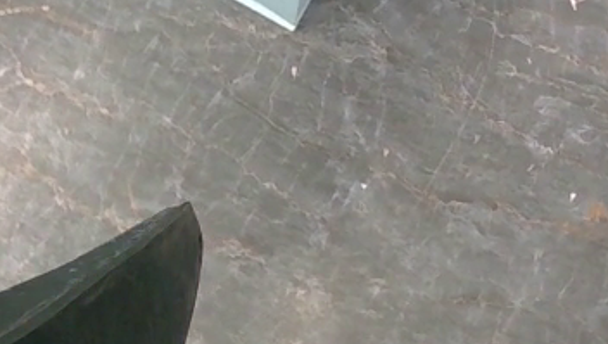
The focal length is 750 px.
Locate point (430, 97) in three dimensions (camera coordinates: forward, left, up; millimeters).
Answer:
(452, -79, 46)

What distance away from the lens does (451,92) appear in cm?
45.3

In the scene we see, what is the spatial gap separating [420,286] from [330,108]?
0.391ft

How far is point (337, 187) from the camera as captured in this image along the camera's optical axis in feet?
1.462

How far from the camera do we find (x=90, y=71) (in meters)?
0.440

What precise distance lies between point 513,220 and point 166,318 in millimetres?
353

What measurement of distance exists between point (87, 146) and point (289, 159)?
0.112 metres

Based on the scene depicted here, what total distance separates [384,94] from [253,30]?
86mm

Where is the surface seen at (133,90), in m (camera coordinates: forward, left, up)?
(0.441, 0.094, 0.047)

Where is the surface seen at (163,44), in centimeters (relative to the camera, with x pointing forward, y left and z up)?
(44.3, 7.9, 7.4)

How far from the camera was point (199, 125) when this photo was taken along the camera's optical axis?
1.451 feet

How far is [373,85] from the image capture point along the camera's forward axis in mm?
450

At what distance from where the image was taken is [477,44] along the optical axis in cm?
45.6

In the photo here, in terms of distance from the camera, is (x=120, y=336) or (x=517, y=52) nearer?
(x=120, y=336)

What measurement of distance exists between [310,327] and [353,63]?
0.158 metres

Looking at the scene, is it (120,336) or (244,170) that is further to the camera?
(244,170)

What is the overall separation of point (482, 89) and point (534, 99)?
3.5 centimetres

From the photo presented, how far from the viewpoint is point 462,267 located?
1.471 ft

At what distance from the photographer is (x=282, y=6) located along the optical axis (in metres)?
0.414

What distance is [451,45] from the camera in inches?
17.91
